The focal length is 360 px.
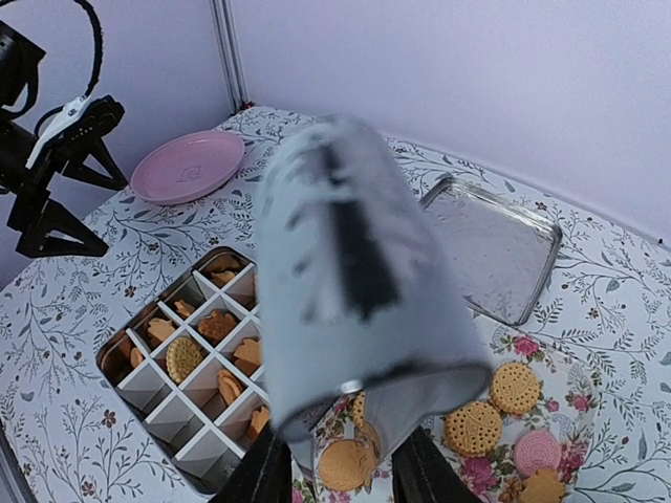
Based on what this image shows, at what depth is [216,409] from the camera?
0.919ft

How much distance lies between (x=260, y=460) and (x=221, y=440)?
216 millimetres

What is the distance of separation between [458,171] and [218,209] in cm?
35.7

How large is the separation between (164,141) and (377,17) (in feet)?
1.560

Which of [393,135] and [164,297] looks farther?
[393,135]

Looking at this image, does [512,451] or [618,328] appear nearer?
[512,451]

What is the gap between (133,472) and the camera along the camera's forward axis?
9.53 inches

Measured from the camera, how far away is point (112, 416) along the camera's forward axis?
279 mm

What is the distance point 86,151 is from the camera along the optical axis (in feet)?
0.977

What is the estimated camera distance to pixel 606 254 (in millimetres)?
379

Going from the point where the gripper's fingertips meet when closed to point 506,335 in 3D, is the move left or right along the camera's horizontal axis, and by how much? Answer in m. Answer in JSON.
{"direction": "right", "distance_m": 0.162}

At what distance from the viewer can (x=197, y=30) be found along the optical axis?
597 mm

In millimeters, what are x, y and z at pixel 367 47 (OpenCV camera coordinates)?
(50, -329, 521)

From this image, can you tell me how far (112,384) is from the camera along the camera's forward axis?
25.3 centimetres

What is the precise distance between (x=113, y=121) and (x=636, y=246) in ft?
2.055

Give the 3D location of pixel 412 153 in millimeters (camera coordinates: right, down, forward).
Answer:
(121, -152, 550)

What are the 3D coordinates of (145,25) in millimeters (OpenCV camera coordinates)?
(-351, -409, 502)

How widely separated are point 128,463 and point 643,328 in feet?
1.823

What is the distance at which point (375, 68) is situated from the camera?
0.538 metres

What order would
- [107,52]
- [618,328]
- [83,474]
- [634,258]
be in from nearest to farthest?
[83,474], [618,328], [634,258], [107,52]

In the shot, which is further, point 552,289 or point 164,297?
point 552,289

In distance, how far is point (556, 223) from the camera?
0.405 metres

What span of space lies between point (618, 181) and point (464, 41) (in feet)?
0.997

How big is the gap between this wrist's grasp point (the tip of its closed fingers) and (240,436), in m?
0.210

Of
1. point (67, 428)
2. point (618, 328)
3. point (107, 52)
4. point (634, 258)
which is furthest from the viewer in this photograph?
point (107, 52)

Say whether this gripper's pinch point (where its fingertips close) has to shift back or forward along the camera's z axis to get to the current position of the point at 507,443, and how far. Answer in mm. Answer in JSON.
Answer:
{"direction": "forward", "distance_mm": 151}

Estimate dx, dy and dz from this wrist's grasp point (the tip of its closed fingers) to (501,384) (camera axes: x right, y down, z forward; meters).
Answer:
(0.142, 0.065, 0.180)
